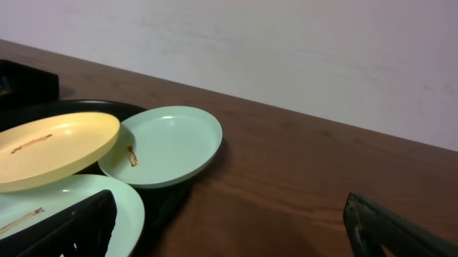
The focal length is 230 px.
Is the mint-green plate @ (172, 134) less than 40 centimetres away from the gripper tips or not? Reply YES or NO. YES.
How far from the tips of my gripper is the yellow plate @ (51, 146)? ~35.5 centimetres.
